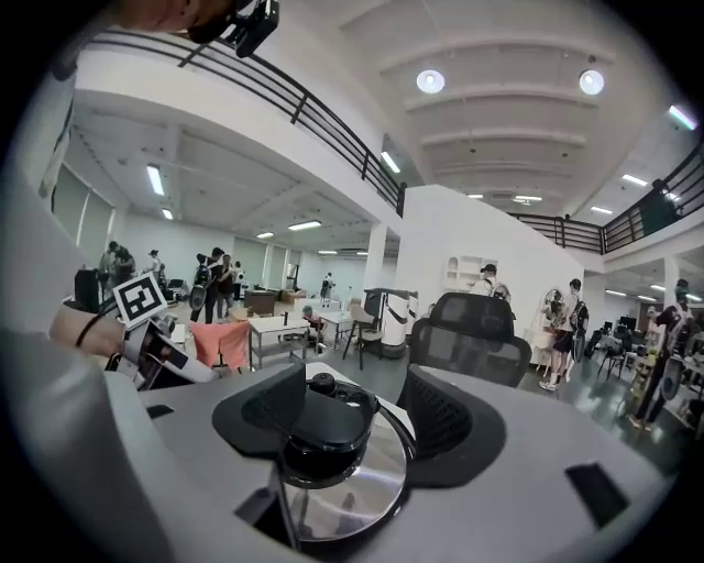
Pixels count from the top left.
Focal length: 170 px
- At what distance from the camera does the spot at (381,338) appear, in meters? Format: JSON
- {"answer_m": 2.196}
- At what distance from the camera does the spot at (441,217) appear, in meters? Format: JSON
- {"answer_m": 3.336}
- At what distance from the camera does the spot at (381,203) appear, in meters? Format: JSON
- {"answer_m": 3.141}
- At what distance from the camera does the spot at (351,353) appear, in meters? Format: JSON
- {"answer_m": 2.487}
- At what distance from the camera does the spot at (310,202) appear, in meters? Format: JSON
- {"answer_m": 3.272}
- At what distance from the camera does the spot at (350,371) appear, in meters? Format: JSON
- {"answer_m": 1.996}
